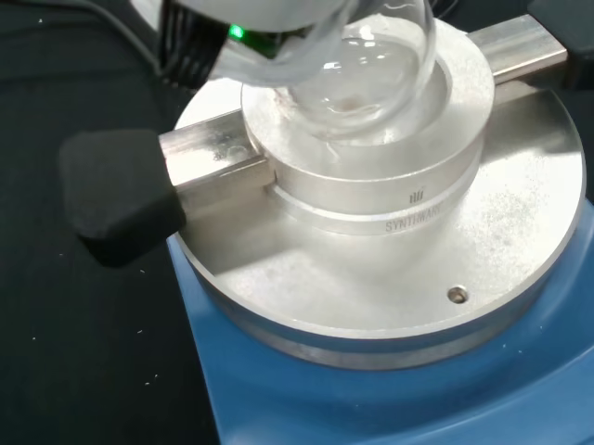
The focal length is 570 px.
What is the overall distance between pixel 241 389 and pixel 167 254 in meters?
0.122

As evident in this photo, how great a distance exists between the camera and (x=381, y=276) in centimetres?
16.9

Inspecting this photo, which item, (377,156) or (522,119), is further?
(522,119)

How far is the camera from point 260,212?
0.608 ft

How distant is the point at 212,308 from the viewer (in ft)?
0.676

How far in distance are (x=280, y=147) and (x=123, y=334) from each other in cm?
14.6

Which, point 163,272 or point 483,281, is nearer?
point 483,281

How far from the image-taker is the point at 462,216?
0.178 m

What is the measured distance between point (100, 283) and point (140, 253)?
12.8cm

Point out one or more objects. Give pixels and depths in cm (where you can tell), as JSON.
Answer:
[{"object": "black clamp knob", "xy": [117, 195], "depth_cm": 16.3}, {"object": "glass bulb", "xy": [362, 75]}]

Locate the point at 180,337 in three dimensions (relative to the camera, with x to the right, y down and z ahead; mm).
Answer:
(-55, 53, 264)

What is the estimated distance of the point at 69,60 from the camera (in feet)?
1.268

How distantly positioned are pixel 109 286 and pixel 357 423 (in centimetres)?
15.9

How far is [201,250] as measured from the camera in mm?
179

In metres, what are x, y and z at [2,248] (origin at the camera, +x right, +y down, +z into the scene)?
(-0.156, 0.013, 0.301)

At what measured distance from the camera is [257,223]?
18.3 cm

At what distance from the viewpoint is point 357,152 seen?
6.41 inches
